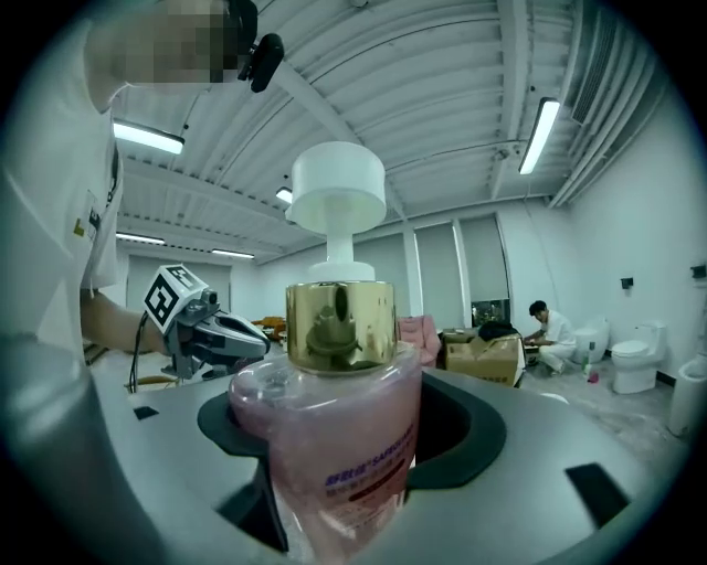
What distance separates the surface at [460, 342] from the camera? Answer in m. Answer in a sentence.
In camera coordinates, the surface at [460, 342] has a depth of 2.00 m.

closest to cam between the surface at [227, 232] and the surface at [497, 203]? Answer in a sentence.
Between the surface at [497, 203] and the surface at [227, 232], the nearer to the camera turns out to be the surface at [497, 203].

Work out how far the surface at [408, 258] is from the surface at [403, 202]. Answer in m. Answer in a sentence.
The real-world distance between the surface at [408, 258] and the surface at [403, 202] is approximately 1.08 m.

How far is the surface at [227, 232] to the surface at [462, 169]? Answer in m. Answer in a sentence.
Taking depth into account, the surface at [227, 232] and the surface at [462, 169] are 4.62 m apart.

